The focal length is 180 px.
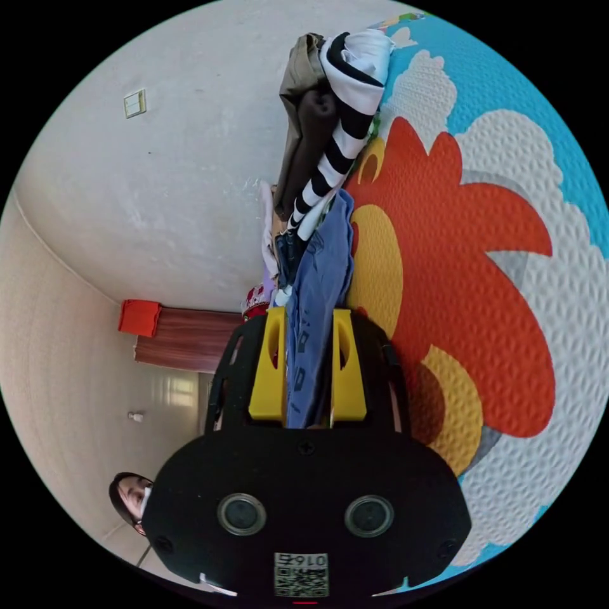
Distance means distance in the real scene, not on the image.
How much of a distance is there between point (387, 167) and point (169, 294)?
2015 mm

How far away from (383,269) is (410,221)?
4.6 centimetres

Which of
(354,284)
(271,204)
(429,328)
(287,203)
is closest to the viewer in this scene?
(429,328)

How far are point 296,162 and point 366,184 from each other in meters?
0.13

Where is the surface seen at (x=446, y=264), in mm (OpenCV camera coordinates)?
(77, -25, 77)

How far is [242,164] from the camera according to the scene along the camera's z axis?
0.53m

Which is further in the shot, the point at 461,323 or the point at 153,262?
the point at 153,262

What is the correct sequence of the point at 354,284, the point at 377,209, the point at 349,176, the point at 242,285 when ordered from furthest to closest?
the point at 242,285, the point at 349,176, the point at 354,284, the point at 377,209

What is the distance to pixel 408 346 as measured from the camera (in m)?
0.10

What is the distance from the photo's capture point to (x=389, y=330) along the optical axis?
12.6cm

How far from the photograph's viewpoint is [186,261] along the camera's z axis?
107.7 centimetres

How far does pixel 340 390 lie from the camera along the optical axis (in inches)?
2.68

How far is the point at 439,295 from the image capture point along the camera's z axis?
0.08 m

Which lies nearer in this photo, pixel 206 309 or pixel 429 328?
pixel 429 328

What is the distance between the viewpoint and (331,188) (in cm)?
24.2

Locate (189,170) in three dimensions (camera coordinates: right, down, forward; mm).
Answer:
(-467, -566, 502)

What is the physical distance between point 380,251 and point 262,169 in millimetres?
687

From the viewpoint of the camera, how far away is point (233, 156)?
19.22 inches

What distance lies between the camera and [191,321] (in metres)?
1.80

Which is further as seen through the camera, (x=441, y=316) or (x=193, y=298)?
(x=193, y=298)

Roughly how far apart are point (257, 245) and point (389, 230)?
3.277 feet

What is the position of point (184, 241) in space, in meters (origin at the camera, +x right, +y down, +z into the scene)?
(-0.726, -0.419, 0.893)

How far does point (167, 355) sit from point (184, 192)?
1756 millimetres
